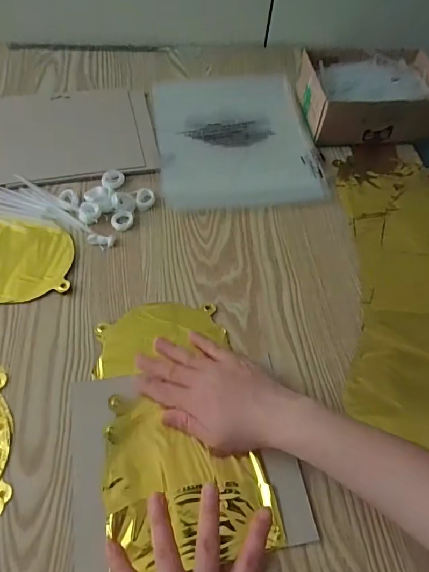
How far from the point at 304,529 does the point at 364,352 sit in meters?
0.178

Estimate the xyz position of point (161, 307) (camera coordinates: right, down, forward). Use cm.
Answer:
(-5.7, 2.3, 43.4)

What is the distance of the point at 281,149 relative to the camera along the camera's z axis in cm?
55.8

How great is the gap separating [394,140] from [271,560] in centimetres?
54.3

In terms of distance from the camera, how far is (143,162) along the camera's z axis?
543 mm

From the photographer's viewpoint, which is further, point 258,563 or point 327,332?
point 327,332

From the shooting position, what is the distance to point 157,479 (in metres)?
0.347

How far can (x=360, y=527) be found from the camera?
34.2 centimetres

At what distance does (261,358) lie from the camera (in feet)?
1.357

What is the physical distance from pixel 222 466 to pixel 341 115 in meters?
0.482

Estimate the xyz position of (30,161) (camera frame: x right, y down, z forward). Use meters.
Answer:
(-0.241, -0.163, 0.533)

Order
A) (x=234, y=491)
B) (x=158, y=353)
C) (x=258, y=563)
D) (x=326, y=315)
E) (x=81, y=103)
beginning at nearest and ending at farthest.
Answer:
(x=258, y=563) → (x=234, y=491) → (x=158, y=353) → (x=326, y=315) → (x=81, y=103)

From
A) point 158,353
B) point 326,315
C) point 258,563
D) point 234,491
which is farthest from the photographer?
point 326,315

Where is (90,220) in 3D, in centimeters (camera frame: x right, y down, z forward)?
(-14.7, -7.8, 48.3)

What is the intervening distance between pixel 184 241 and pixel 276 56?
44.1 cm

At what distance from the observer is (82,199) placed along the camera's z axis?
489 mm

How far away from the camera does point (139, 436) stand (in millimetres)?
361

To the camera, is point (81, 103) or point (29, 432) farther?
point (81, 103)

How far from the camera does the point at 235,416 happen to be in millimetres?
350

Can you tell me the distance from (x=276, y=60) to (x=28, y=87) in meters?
0.408

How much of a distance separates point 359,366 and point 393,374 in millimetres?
33

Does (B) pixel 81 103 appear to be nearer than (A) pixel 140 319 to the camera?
No

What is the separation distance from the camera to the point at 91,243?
1.550 ft
